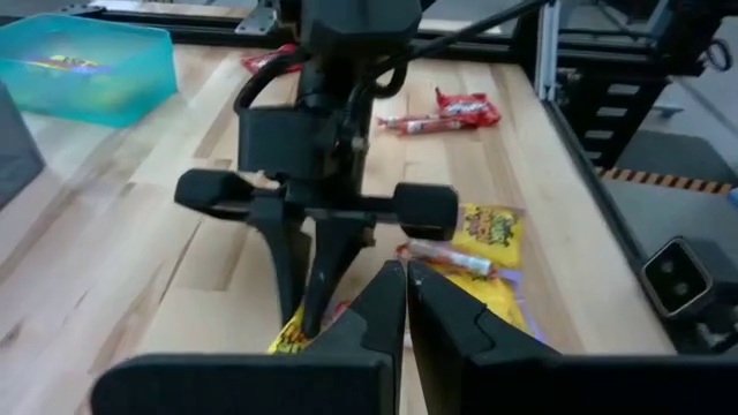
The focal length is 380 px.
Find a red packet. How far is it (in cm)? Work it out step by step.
Pixel: (469, 108)
Edge pixels: (439, 104), (498, 112)
Span in the image = sqrt((498 - 439)^2 + (112 - 104)^2) = 60 px
Real span ≈ 7.2 cm
Distance = focal length * real span / span in the image = 380 * 7.2 / 60 = 45.6 cm
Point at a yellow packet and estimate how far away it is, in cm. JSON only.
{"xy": [488, 236], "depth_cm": 29.5}
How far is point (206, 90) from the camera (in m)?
0.48
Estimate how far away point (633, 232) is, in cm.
32.8
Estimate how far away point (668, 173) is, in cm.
176.7
